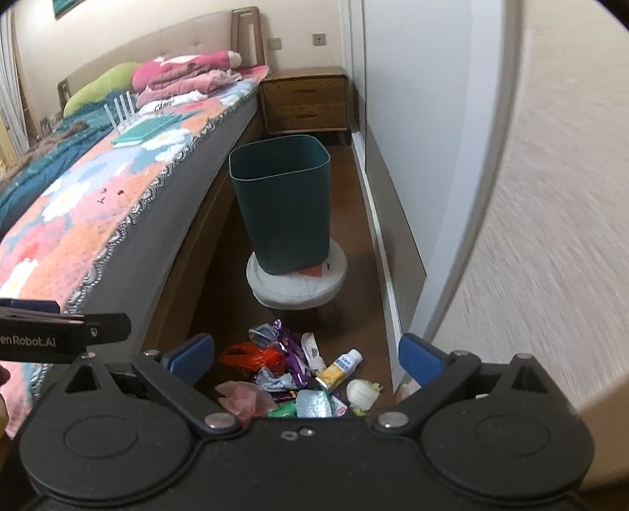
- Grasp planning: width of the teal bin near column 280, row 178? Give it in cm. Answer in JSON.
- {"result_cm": 19.9}
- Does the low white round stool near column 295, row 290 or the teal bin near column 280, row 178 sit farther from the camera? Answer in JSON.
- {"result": "low white round stool"}
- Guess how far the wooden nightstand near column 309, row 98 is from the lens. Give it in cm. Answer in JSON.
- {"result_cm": 143.4}
